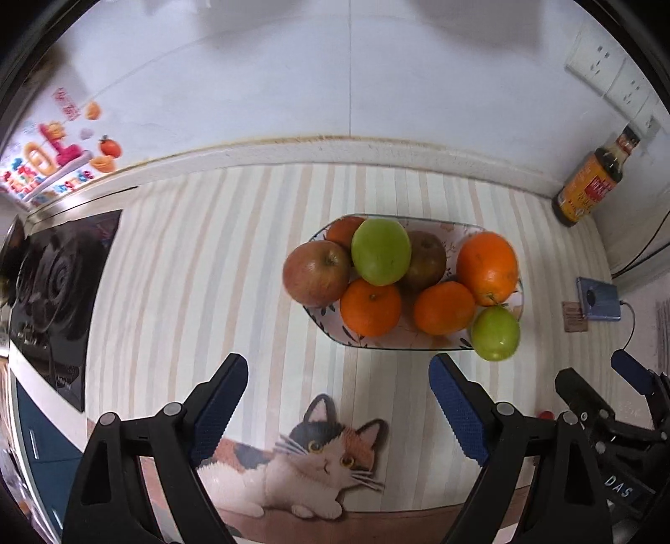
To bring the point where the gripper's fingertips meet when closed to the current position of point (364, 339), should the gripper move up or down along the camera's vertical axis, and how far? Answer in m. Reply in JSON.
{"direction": "down", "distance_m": 0.022}

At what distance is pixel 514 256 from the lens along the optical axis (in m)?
0.228

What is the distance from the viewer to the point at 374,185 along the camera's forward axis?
0.354 metres

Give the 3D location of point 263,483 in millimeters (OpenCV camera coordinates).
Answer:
(-87, 237, 227)

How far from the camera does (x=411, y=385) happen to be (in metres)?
0.265

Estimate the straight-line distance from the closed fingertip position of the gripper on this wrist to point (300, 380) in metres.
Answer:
0.163

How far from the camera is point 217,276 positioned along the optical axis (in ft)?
1.030

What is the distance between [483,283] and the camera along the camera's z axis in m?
0.231

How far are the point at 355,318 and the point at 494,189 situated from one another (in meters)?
0.332

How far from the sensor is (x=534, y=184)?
0.333 m

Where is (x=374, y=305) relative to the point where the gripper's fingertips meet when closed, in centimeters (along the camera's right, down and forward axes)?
(3.6, -1.5, 10.9)

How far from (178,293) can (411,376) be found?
0.320 metres

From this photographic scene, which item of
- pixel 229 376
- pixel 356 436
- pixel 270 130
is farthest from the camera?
pixel 270 130

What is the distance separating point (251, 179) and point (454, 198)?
1.035ft

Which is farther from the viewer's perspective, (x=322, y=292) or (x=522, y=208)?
(x=522, y=208)

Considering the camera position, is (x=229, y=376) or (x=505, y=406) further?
(x=229, y=376)

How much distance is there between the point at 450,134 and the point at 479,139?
0.048 m

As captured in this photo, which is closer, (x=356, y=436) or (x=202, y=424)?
(x=202, y=424)

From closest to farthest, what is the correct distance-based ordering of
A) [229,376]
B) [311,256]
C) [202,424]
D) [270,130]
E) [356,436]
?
[202,424] → [229,376] → [311,256] → [356,436] → [270,130]

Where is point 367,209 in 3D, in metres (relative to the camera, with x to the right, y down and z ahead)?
(0.042, -0.103, 0.340)

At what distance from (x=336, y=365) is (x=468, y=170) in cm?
35.4

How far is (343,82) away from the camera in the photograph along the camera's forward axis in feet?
0.791

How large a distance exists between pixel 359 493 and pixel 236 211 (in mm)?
407

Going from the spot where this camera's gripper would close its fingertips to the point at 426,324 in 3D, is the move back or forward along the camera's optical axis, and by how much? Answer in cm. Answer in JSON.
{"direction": "forward", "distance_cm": 10.8}

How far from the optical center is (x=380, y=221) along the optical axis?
22.3cm

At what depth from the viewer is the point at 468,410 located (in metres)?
0.074

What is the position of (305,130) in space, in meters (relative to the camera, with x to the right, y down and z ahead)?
(-0.046, -0.222, 0.322)
